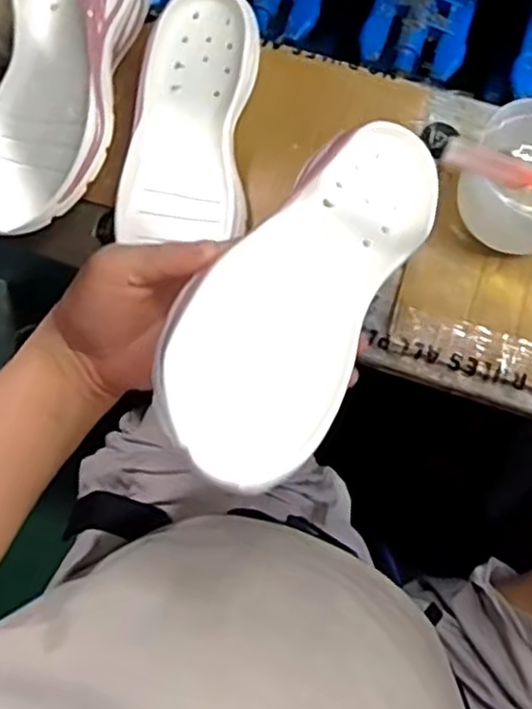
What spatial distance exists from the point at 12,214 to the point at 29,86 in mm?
104

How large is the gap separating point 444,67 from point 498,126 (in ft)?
0.47

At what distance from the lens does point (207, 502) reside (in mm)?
577

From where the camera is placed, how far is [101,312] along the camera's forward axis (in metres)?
0.39

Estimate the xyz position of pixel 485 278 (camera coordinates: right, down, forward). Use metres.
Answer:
(0.171, -0.059, 0.523)

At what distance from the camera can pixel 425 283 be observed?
1.713 ft

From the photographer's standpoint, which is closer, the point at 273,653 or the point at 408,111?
the point at 273,653

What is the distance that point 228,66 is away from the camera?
0.53 meters

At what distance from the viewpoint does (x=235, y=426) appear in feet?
1.09

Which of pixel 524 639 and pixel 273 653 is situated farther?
pixel 524 639

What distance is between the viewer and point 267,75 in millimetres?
542

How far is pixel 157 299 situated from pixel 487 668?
1.199 ft

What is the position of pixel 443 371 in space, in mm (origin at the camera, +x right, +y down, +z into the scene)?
(135, 12, 522)

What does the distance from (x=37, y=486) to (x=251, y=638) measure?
15.3cm

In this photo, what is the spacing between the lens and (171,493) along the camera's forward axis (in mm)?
592

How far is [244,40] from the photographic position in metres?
0.52

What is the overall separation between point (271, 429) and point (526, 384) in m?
0.25

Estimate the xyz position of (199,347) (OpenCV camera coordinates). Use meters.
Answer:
(-0.032, -0.004, 0.338)

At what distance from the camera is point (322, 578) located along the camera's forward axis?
45.6 centimetres

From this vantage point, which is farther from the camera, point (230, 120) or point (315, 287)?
point (230, 120)
